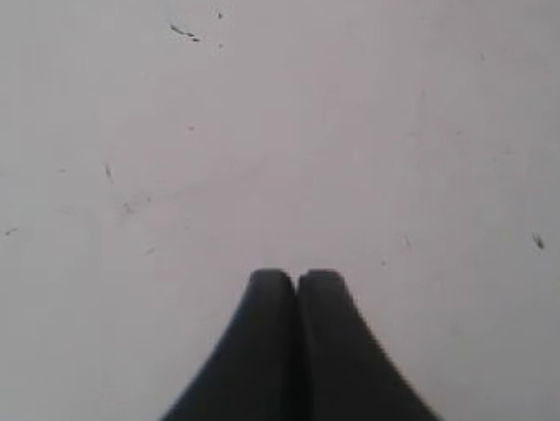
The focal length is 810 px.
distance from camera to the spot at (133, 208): 10.3 inches.
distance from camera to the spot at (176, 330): 9.3 inches.
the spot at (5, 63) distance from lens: 11.7 inches.
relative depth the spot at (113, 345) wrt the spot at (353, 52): -2.7 inches.
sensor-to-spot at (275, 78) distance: 11.5 inches.
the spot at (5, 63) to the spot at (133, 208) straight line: 3.4 inches.
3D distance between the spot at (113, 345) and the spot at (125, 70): 4.3 inches.
